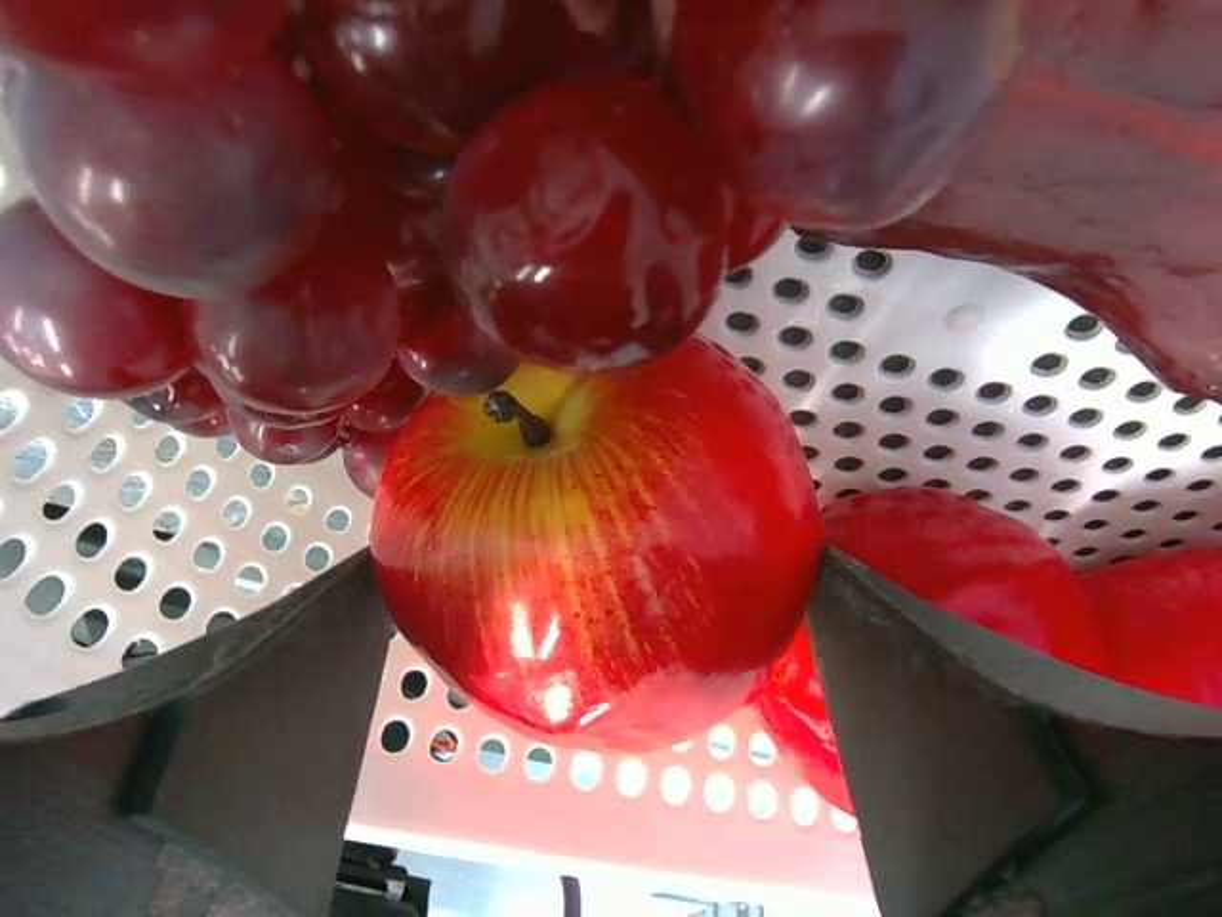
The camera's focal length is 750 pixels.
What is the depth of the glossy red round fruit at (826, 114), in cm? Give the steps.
Real size ≈ 1.8 cm
Edges: (694, 114), (976, 114)
Size in the image = 976 − 694 = 282 px
Depth = focal length × real size ÷ size in the image = 750 × 1.8 ÷ 282 = 4.8 cm
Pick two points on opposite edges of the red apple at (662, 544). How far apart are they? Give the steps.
Real size ≈ 7.3 cm
Edges: (384, 591), (818, 519)
Size in the image = √((818 − 384)² + (591 − 519)²) = 440 px
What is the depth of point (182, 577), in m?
0.160
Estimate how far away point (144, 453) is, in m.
0.149
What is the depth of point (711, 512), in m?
0.109
